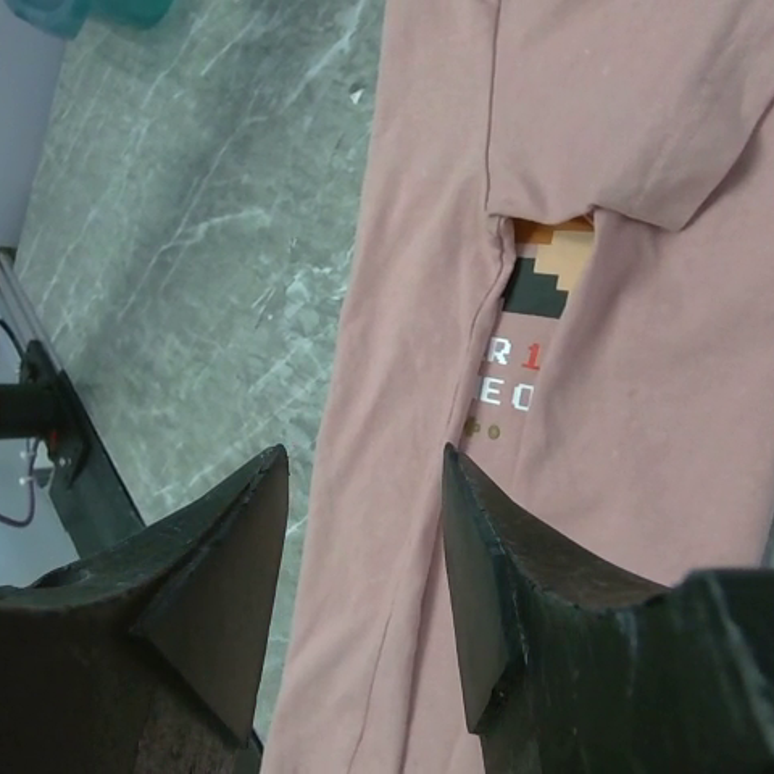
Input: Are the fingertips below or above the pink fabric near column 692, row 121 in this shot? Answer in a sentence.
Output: The fingertips appear below the pink fabric near column 692, row 121 in the shot.
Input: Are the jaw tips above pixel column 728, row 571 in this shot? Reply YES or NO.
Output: YES.
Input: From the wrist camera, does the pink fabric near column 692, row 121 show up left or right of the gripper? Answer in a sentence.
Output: Relative to the end effector, the pink fabric near column 692, row 121 falls on the right.
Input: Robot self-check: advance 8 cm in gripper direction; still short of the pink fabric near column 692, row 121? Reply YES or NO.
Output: YES
